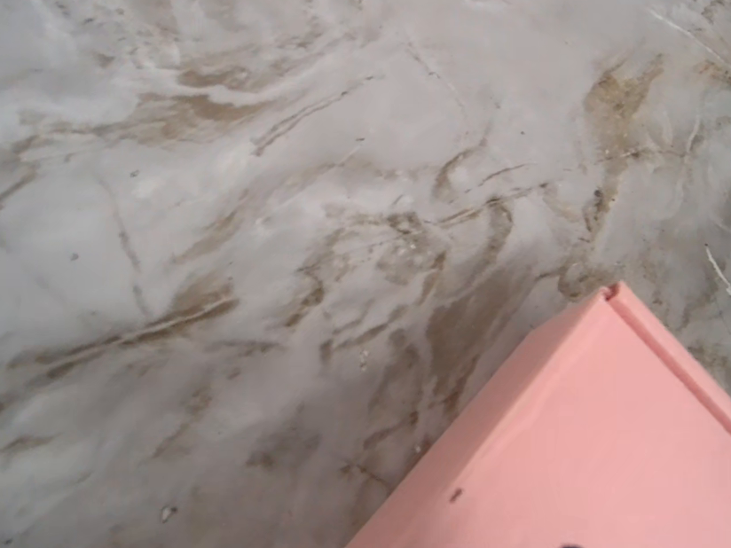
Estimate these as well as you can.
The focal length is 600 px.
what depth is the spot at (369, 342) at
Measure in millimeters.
179 mm
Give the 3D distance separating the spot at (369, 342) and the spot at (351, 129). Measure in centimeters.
7 cm
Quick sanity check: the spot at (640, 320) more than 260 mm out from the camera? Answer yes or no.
No
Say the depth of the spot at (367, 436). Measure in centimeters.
17 cm
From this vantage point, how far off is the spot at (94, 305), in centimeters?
16 cm
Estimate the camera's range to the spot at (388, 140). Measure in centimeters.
20 cm
